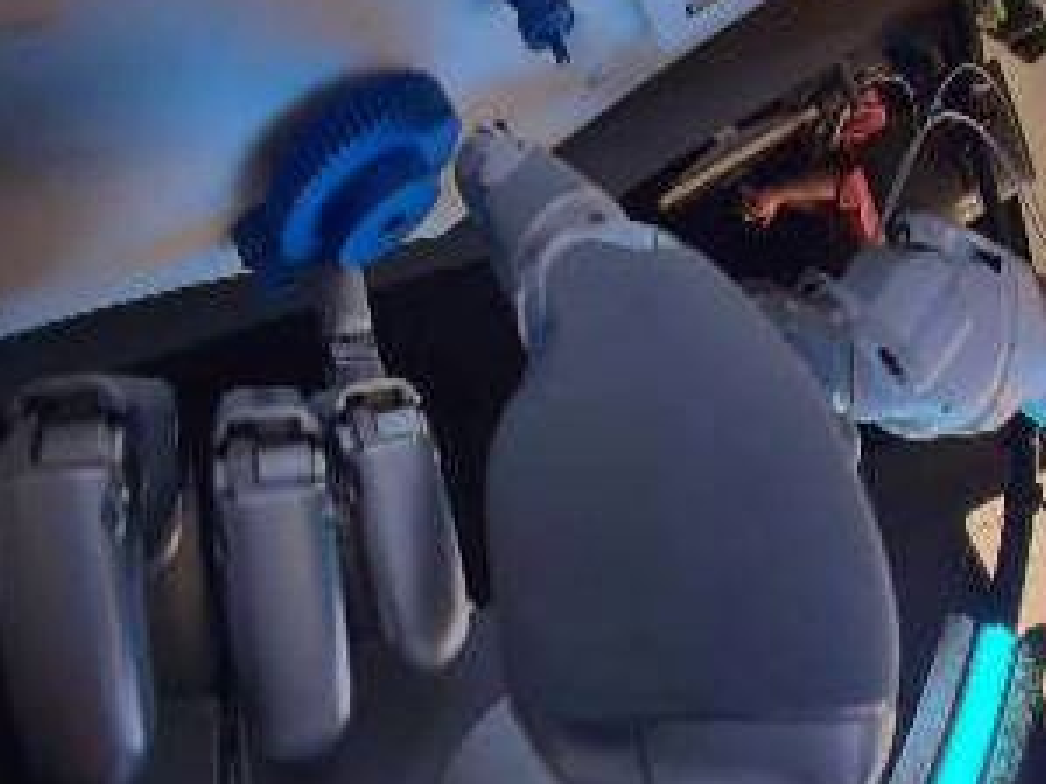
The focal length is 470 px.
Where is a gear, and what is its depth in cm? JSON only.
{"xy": [365, 173], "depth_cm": 11.7}
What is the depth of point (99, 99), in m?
0.064
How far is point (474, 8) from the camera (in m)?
0.105
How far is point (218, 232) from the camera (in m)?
0.136
